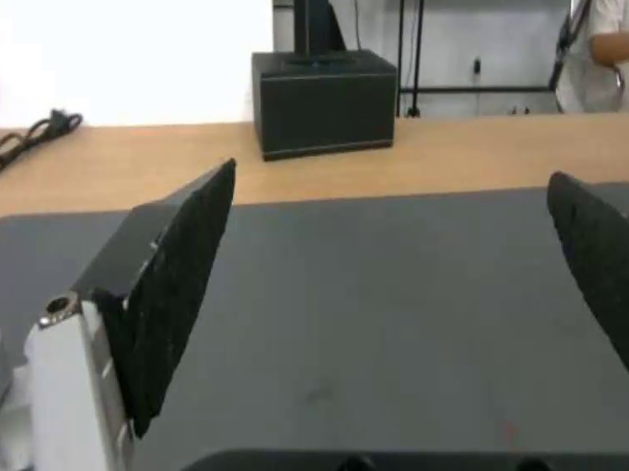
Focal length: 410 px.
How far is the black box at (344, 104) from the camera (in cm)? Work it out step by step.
Real size ≈ 20.6 cm
Endpoints: (254, 107), (394, 103)
Size in the image = √((394 − 254)² + (107 − 103)²) = 140 px
Depth = focal length × real size ÷ size in the image = 410 × 20.6 ÷ 140 = 60.3 cm
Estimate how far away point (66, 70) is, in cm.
65.3
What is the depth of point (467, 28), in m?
3.07
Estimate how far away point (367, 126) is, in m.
0.62
